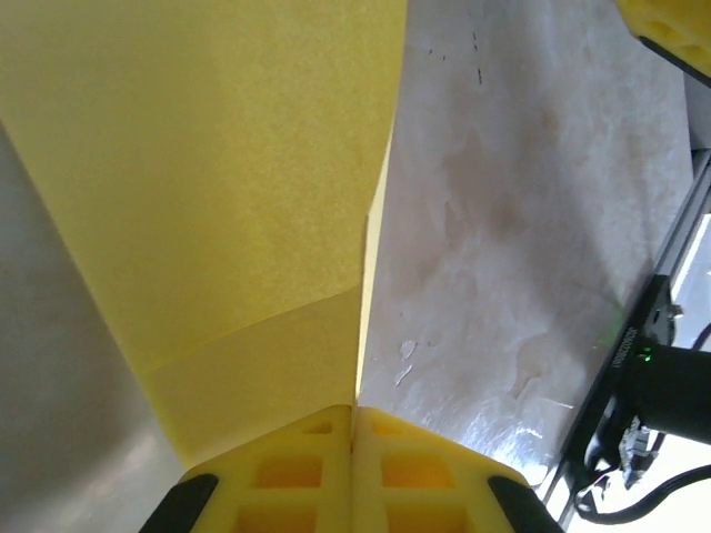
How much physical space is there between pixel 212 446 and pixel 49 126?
86 mm

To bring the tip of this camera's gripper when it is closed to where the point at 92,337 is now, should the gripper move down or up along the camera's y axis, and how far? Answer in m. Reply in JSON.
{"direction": "up", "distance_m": 0.019}

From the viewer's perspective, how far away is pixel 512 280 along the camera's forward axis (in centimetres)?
21.5

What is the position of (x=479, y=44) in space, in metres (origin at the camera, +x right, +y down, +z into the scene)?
(0.057, -0.098, 0.188)

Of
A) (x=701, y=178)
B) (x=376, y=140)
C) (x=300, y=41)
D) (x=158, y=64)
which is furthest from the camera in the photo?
(x=701, y=178)

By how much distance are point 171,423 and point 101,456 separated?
0.64 inches

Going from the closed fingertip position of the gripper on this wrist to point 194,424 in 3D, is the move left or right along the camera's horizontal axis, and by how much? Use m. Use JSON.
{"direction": "left", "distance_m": 0.041}

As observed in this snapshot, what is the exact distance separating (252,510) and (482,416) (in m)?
0.168

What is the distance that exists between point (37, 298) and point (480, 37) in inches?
7.45

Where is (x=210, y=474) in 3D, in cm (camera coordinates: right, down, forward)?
(-2.0, 3.0, 6.4)

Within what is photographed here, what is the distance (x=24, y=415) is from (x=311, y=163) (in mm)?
94

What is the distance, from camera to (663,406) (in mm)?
290

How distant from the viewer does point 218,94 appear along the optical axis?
11.2 cm

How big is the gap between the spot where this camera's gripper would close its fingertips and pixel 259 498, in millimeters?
37

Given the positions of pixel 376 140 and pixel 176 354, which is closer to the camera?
pixel 176 354

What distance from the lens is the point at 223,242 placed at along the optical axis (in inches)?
4.54

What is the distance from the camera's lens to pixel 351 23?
140 mm

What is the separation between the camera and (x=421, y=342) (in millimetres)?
172

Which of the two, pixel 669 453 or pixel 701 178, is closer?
pixel 669 453

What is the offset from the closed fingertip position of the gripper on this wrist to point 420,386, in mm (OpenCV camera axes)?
(28, 12, 79)

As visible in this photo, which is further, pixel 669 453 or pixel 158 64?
pixel 669 453

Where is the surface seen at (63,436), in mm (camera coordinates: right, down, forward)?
(-62, 36, 94)

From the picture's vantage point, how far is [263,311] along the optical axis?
0.124 metres

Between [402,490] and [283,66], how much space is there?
0.112 m

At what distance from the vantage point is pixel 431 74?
16.8 centimetres

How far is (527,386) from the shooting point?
0.231m

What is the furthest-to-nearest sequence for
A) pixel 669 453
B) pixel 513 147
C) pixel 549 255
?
pixel 669 453
pixel 549 255
pixel 513 147
